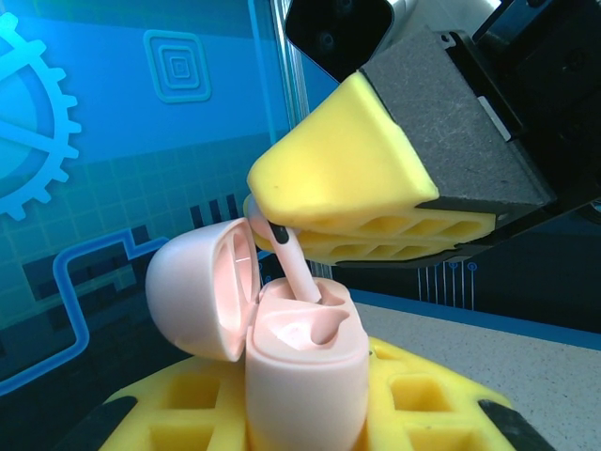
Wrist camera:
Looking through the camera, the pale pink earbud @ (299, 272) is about 8.5 cm away.
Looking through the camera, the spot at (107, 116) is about 54.0 cm away.
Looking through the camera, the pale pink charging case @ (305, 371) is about 6.0 cm away.
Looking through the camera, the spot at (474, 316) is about 72.0 cm away.
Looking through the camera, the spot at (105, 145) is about 53.9 cm away.
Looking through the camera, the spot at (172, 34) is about 61.3 cm away.
